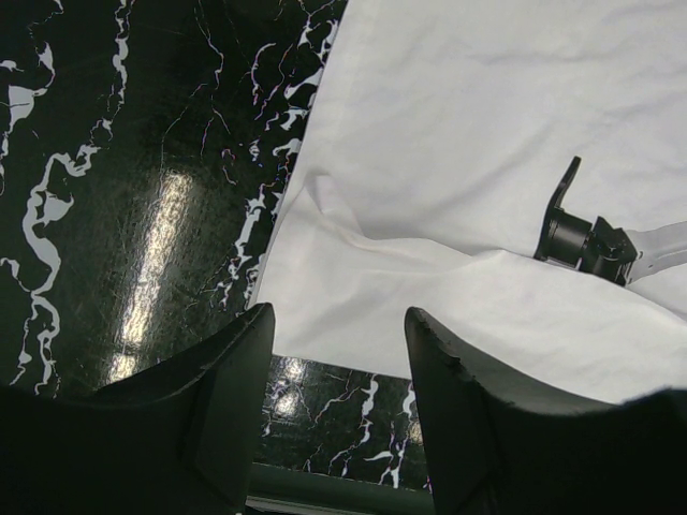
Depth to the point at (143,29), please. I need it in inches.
9.7in
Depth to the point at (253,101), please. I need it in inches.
10.5in
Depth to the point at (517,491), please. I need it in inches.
2.4in
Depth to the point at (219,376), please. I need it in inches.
3.4in
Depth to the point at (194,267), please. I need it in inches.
10.9in
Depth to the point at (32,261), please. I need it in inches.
10.0in
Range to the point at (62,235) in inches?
10.1in
